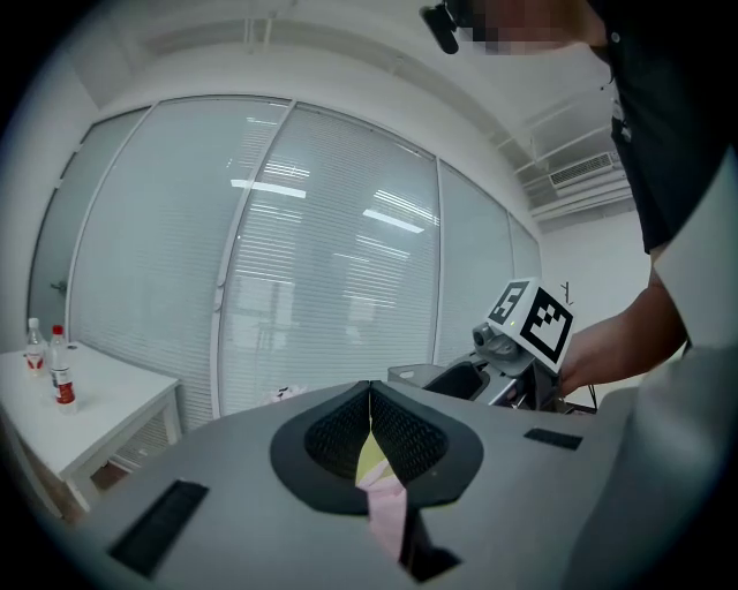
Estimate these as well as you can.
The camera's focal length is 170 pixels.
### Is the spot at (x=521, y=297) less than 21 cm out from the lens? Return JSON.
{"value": true}

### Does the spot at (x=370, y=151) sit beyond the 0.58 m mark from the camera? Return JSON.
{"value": true}

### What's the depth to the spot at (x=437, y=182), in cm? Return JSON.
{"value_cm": 107.6}

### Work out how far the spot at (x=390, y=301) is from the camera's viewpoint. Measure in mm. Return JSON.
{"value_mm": 890}

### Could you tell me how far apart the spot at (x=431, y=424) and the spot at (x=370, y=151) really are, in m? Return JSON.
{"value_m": 1.264}

